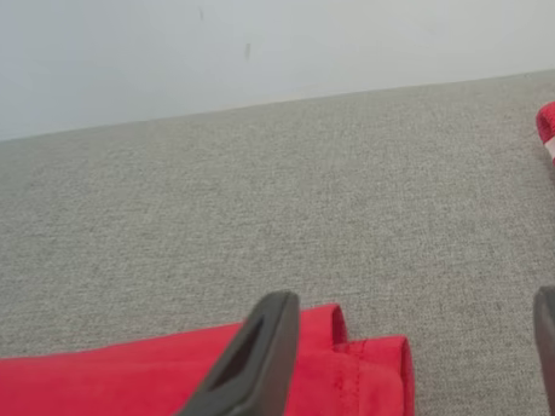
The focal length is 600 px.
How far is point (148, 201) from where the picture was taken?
32.4cm

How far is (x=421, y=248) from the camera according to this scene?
0.775ft

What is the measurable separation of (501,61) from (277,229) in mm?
380

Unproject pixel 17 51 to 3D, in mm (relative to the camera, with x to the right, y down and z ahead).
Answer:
(-228, -138, 639)

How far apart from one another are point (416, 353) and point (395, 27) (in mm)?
433

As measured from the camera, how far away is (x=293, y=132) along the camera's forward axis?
374 millimetres

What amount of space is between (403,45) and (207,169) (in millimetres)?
301

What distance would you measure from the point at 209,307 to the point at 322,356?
0.09 metres

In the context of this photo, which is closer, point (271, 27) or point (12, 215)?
point (12, 215)

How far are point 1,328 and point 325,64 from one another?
408 millimetres

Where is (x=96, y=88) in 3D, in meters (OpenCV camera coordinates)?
(-0.164, -0.109, 0.644)

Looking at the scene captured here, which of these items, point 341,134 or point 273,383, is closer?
point 273,383

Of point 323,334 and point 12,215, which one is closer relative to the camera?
point 323,334

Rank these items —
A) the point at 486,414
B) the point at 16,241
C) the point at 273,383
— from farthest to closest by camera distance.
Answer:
the point at 16,241 > the point at 486,414 > the point at 273,383

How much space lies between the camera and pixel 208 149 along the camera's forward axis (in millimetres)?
376

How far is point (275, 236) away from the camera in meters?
0.27

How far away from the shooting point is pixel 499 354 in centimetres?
18.1

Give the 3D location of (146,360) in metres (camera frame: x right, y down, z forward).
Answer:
(-0.038, 0.046, 0.186)

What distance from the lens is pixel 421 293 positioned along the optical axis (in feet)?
0.70

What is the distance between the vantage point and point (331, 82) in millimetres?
597

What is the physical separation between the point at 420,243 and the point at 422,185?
4.7 cm

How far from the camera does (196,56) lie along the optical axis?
0.61m

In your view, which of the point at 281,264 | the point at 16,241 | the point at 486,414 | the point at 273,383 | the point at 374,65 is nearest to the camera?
the point at 273,383
